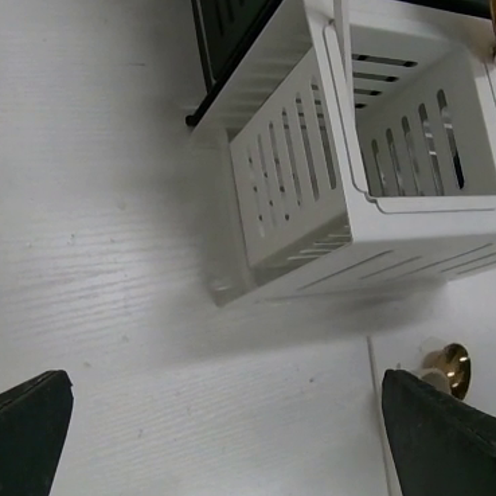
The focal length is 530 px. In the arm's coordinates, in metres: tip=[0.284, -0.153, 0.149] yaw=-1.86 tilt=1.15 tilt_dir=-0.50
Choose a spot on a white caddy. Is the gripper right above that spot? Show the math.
White caddy: at (347, 196)
Where the gripper would land: (120, 408)
Gap right in the picture ≈ 0.054 m
Gap up in the picture ≈ 0.072 m
Picture right, in the arm's axes = (cos(yaw), sin(yaw)) = (cos(-1.86), sin(-1.86)) = (-0.285, -0.958)
Picture up, in the arm's axes = (-sin(yaw), cos(yaw)) = (0.958, -0.285)
Move = gap right · picture right + gap up · picture up = 0.054 · (-0.285, -0.958) + 0.072 · (0.958, -0.285) = (0.054, -0.072) m
New position = tip + move = (0.284, -0.153) + (0.054, -0.072) = (0.338, -0.225) m
Length of the move = √(0.054² + (-0.072)²) = 0.090 m
Lined up (within 0.02 m)? 0.090 ≥ 0.02, so no
